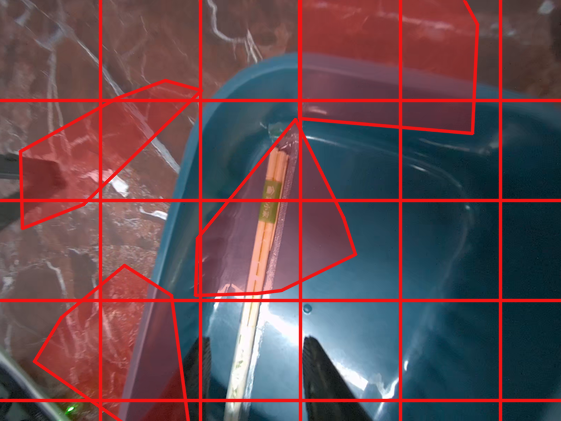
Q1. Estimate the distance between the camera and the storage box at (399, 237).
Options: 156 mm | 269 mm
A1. 156 mm

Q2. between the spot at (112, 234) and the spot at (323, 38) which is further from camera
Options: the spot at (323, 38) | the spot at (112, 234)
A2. the spot at (112, 234)

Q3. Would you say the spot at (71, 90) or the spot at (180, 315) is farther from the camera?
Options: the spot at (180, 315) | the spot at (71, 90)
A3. the spot at (71, 90)

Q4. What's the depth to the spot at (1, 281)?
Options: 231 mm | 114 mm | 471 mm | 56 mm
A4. 231 mm

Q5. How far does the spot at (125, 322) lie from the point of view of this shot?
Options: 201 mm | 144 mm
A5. 201 mm

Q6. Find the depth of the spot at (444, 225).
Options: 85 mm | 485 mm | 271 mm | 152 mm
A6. 152 mm

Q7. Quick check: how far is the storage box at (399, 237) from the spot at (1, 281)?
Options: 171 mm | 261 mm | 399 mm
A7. 399 mm

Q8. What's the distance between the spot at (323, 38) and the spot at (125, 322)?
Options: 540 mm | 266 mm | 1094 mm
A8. 266 mm

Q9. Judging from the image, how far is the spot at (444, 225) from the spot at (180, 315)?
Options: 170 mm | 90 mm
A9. 170 mm

